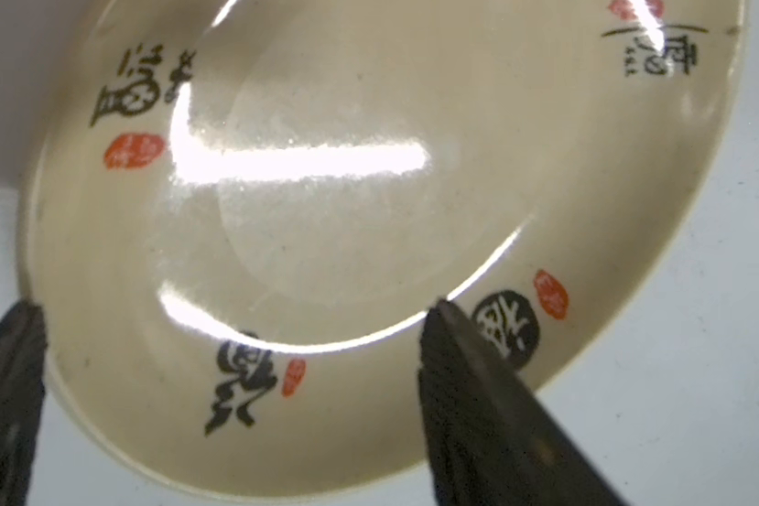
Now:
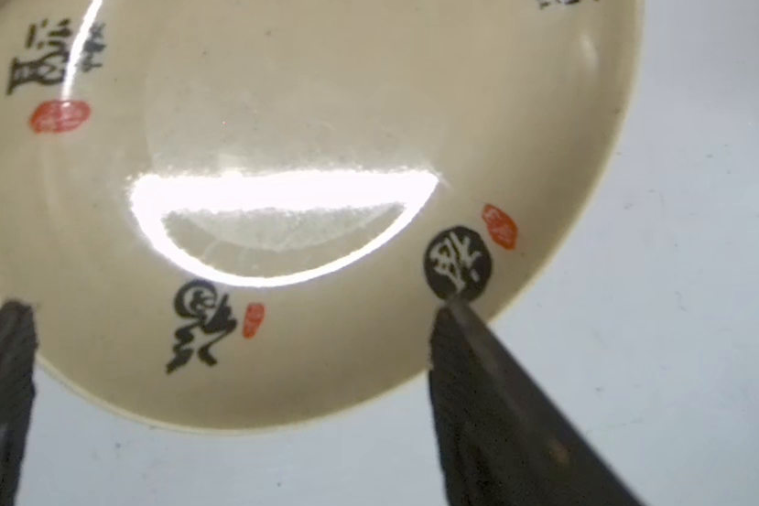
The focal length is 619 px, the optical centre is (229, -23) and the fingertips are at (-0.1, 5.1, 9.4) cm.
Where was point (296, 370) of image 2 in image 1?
[333, 437]
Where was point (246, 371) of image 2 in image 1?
[283, 437]
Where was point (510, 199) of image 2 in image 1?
[564, 267]
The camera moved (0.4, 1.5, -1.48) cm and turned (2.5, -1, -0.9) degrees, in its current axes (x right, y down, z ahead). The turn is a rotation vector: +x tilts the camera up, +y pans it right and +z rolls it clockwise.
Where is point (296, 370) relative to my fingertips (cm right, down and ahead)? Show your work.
In image 1: (333, 437)
Lens distortion: small
Without the rotation = (333, 437) rotated by (-2.5, 1, 0.9) degrees = (340, 484)
Parallax in y = 484 - 370 = 114 px
Pixels from centre = 484 - (-23) = 507 px
Depth = (focal length * move down - pixels from centre * move ahead) / parallax = (619 * 1.5 - 507 * (-1.48)) / 114 = (928.5 - (-750.36)) / 114 = 1678.86 / 114 = 14.7 cm
Right of the camera: about 1.6 cm
Down from the camera: about 8.8 cm
Offset = (right, down, depth) - fingertips = (1.6, 8.8, 14.7) - (-0.1, 5.1, 9.4) = (1.7, 3.7, 5.3) cm
Between the fingers? no
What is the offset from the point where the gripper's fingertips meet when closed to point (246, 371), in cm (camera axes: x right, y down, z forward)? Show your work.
In image 1: (283, 437)
Lens distortion: small
Without the rotation = (283, 437) rotated by (-2.5, 1, 0.9) degrees = (288, 482)
Parallax in y = 482 - 371 = 111 px
Pixels from centre = 482 - (-23) = 505 px
Depth = (focal length * move down - pixels from centre * move ahead) / parallax = (619 * 1.5 - 505 * (-1.48)) / 111 = (928.5 - (-747.4)) / 111 = 1675.9 / 111 = 15.1 cm
Right of the camera: about 0.4 cm
Down from the camera: about 9.0 cm
Offset = (right, down, depth) - fingertips = (0.4, 9.0, 15.1) - (-0.1, 5.1, 9.4) = (0.5, 3.9, 5.7) cm
Between the fingers? no
